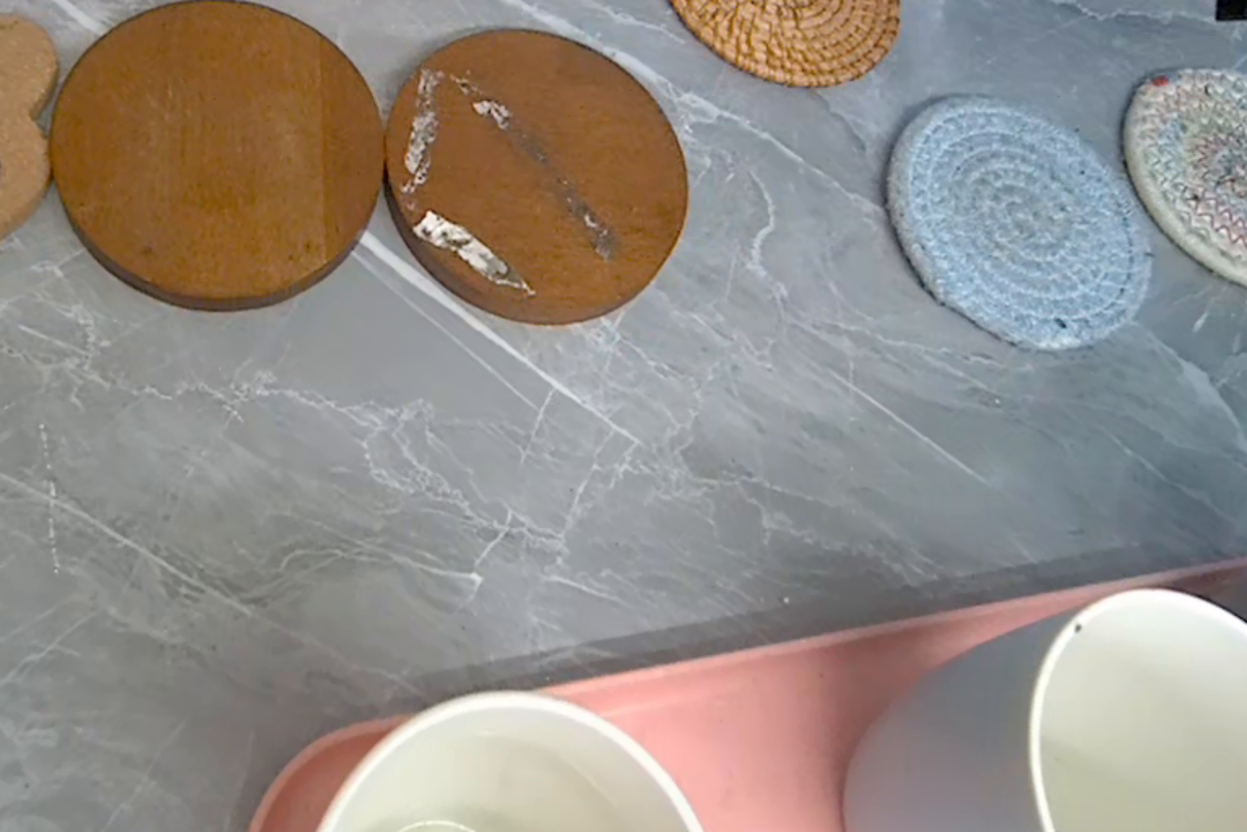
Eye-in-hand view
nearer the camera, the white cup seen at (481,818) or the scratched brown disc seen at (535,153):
The white cup
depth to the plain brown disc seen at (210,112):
36.7 cm
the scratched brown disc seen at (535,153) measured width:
10.7 cm
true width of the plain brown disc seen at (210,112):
10.4 cm
